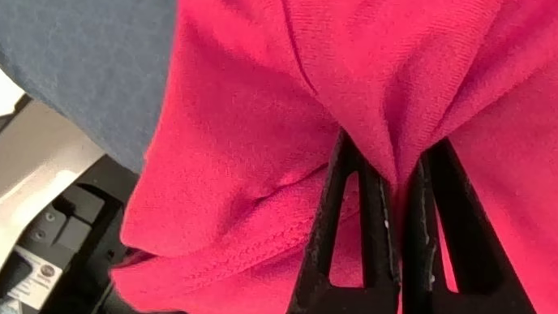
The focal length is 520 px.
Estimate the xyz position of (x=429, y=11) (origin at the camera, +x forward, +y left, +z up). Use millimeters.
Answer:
(110, -33, 31)

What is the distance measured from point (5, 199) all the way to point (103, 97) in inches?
15.75

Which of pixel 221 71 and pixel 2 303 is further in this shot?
pixel 2 303

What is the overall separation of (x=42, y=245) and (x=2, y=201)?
0.209 ft

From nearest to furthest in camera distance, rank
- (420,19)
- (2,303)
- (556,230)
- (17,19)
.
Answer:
1. (420,19)
2. (556,230)
3. (17,19)
4. (2,303)

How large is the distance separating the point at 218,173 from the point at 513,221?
81 mm

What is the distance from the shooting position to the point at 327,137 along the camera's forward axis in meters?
0.130

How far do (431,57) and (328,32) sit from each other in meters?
0.023

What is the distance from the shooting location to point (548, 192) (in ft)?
0.439

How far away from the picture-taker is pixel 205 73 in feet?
0.419

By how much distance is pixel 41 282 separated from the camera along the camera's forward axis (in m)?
0.584

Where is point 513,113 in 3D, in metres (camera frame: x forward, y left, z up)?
(0.128, -0.060, 0.011)

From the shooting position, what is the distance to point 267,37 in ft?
0.398

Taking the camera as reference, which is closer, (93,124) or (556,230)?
(556,230)

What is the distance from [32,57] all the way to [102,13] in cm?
3.8

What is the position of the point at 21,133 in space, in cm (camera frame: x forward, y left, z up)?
(51.6, 23.5, 2.2)

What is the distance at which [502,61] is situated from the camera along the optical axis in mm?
116

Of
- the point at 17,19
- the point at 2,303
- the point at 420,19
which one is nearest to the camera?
the point at 420,19

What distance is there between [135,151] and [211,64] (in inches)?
2.86

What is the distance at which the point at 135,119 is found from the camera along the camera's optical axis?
18.0 centimetres

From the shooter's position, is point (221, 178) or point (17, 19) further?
point (17, 19)

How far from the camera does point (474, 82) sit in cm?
11.7

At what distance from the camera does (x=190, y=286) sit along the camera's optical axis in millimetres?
153
